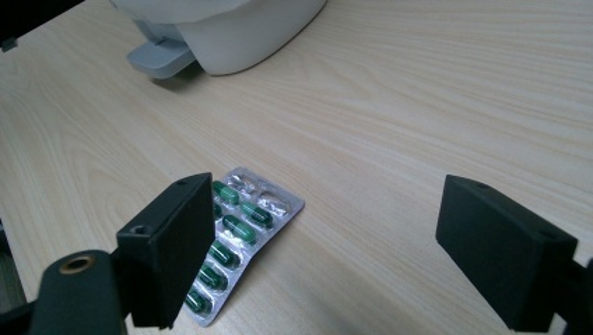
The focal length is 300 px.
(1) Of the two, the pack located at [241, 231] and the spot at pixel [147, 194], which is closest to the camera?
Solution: the pack located at [241, 231]
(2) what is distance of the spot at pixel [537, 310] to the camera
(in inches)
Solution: approximately 2.5 inches
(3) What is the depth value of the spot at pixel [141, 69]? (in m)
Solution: approximately 0.265 metres
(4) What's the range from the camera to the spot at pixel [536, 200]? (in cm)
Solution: approximately 14.0 centimetres
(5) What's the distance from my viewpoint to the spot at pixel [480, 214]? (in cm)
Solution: approximately 7.7 centimetres
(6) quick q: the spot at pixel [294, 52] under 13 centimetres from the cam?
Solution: nope
